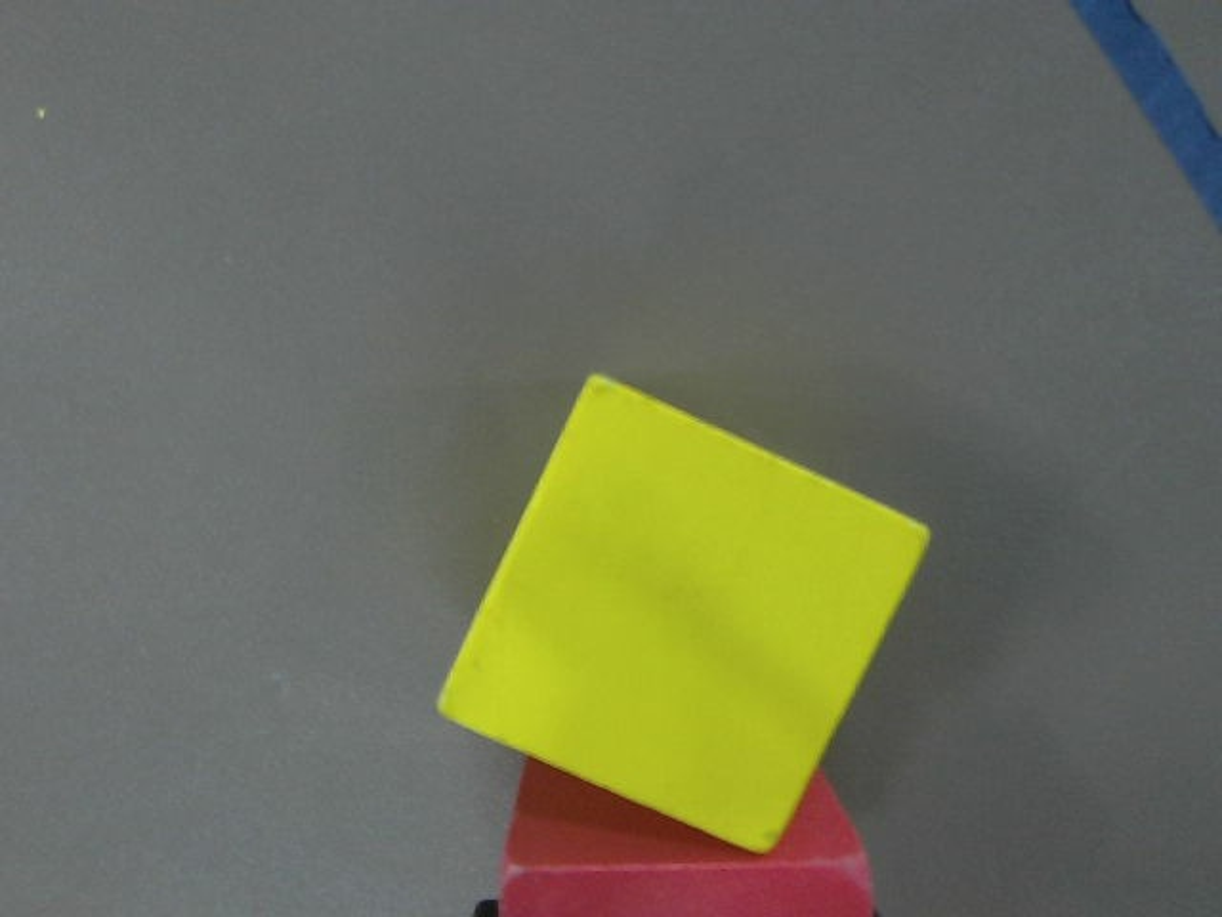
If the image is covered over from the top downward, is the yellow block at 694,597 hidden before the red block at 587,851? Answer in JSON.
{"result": "yes"}
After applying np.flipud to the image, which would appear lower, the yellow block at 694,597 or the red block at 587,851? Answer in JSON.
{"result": "the yellow block"}
